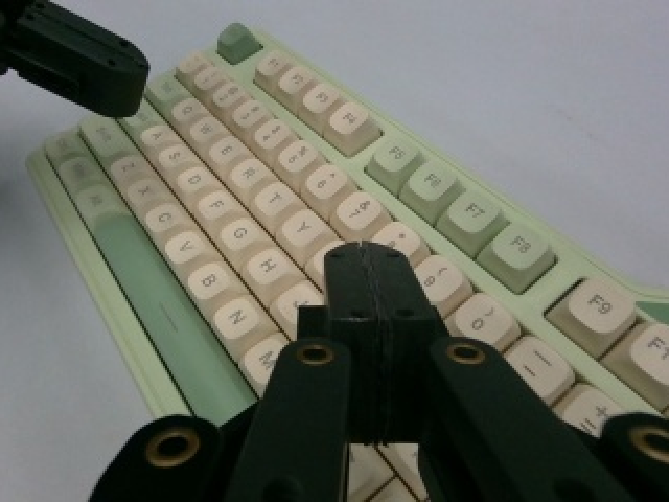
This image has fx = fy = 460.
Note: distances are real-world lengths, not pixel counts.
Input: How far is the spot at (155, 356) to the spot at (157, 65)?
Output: Approx. 22 cm.
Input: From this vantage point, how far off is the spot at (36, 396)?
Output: Approx. 17 cm.
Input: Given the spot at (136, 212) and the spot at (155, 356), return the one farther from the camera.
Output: The spot at (136, 212).
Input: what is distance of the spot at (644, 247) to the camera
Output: Approx. 18 cm.
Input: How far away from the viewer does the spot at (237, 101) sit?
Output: Approx. 21 cm.
